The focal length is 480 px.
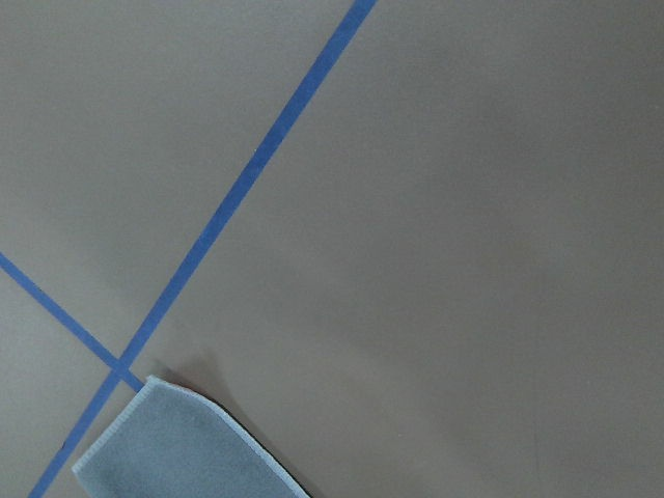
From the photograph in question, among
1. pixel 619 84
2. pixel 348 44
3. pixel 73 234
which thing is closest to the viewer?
pixel 619 84

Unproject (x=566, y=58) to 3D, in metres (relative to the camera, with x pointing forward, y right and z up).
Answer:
(0.237, 0.116, 0.094)

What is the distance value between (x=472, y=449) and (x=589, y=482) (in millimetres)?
65

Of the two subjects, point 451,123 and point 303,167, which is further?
point 303,167

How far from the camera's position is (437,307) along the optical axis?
0.275 meters

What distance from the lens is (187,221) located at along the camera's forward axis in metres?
0.311

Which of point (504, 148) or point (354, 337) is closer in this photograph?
point (504, 148)

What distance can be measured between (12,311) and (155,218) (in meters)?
0.152

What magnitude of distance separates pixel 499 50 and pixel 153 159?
0.710 ft

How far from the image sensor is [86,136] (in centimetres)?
32.1

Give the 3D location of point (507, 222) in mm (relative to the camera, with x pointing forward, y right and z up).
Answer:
(257, 94, 13)

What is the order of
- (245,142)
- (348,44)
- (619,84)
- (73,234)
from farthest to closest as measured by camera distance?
(73,234) > (245,142) > (348,44) > (619,84)

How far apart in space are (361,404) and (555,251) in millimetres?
145

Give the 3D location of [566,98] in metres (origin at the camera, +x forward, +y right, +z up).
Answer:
(0.240, 0.118, 0.075)

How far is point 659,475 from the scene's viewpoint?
256 mm

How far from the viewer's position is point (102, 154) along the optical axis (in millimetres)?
320

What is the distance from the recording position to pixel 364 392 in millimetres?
296

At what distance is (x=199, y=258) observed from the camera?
313 millimetres

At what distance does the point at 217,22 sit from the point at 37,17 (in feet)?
0.440

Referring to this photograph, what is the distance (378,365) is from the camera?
0.291 meters

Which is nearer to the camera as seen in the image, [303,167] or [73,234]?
[303,167]

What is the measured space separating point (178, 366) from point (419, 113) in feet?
0.752

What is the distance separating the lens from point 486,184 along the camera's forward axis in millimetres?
257
